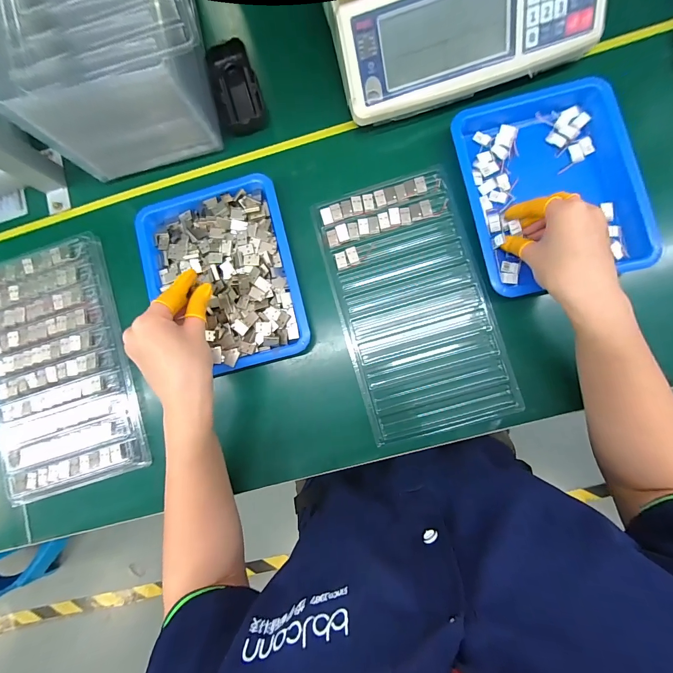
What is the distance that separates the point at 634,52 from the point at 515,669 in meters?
0.603

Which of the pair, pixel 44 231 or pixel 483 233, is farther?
pixel 44 231

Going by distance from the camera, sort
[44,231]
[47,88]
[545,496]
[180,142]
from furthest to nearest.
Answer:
[44,231], [180,142], [47,88], [545,496]

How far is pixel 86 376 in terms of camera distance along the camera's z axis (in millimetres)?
386

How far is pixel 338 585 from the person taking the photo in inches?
8.46

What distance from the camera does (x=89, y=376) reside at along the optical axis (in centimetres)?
38.6

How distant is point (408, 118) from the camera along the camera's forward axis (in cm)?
37.9

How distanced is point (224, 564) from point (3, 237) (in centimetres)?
50.1

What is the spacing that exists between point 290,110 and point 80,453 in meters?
0.498

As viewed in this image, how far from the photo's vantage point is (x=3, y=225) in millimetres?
434

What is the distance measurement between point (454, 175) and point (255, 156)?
0.243 meters

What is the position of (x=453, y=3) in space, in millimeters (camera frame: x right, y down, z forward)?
(118, -335, 325)

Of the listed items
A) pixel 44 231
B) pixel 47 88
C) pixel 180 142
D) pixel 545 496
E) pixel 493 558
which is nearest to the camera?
pixel 493 558

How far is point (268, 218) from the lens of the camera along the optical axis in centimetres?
38.1

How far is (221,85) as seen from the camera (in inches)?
15.89

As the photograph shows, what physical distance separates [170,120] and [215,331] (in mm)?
236

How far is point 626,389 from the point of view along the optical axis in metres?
0.280

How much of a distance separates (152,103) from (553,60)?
435 millimetres

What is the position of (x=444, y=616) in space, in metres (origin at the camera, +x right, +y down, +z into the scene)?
(0.054, 0.141, 0.162)

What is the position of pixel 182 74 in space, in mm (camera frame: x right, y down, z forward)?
(-154, -262, 323)

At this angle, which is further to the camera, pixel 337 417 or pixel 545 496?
pixel 337 417

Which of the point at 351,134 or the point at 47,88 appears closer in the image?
the point at 47,88

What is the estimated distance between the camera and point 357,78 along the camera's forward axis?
1.145ft
